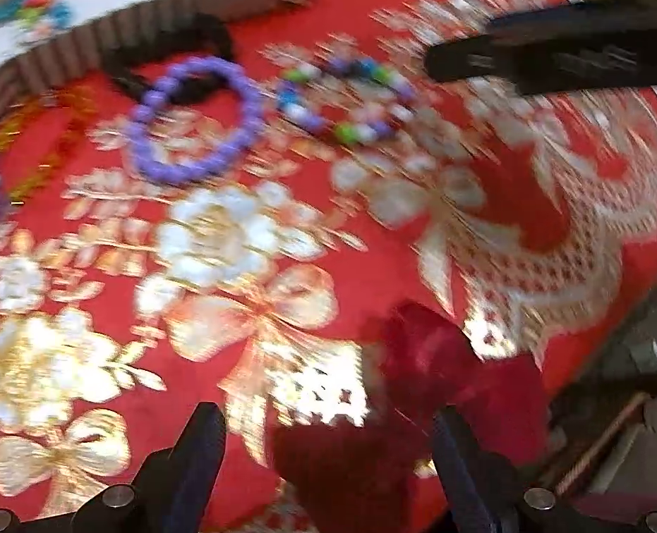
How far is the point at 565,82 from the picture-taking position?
10.2 cm

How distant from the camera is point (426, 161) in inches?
8.46

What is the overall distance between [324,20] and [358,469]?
0.250 m

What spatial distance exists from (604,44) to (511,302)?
0.135 metres

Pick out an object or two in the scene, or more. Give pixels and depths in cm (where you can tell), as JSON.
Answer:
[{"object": "purple bead bracelet", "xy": [190, 125]}, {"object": "black band", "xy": [169, 47]}, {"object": "multicolour bead bracelet", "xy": [346, 101]}, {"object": "striped tray", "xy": [71, 55], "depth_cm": 17.7}]

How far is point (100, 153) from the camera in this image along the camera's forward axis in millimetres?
183

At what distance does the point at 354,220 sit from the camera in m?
0.194

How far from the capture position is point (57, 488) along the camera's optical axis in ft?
0.428

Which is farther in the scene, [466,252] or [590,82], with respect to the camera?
[466,252]

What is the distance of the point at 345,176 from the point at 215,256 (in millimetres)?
71

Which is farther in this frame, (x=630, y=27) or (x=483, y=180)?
(x=483, y=180)

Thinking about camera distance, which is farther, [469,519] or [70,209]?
[70,209]

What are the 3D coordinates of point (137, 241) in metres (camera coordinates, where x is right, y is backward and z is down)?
(-0.080, -0.172, -0.012)

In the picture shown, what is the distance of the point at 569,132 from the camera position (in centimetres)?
25.2

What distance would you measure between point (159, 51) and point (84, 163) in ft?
0.244

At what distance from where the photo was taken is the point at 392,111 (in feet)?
0.725

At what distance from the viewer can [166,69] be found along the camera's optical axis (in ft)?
0.675

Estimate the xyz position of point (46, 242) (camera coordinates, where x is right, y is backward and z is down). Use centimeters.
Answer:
(-12.4, -16.3, -1.4)
